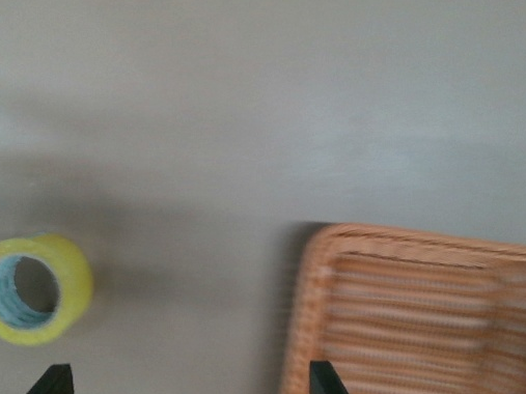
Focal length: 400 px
The gap between the jaw tips and the tape near x=21, y=325 is about twenty-eight centimetres.
